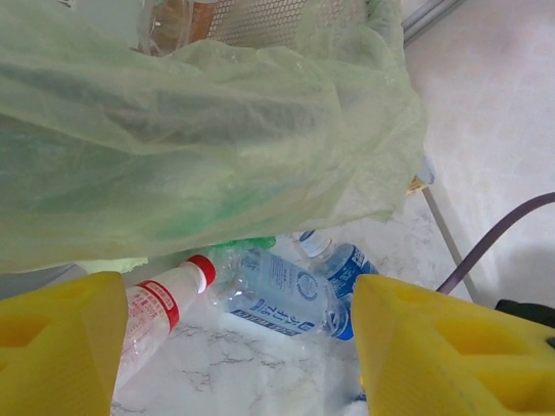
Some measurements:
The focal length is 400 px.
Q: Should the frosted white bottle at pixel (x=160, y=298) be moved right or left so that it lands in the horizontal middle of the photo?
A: Right
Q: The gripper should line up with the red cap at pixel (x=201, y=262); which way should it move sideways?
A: Left
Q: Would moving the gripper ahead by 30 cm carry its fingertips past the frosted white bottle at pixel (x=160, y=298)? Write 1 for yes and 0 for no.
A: 1
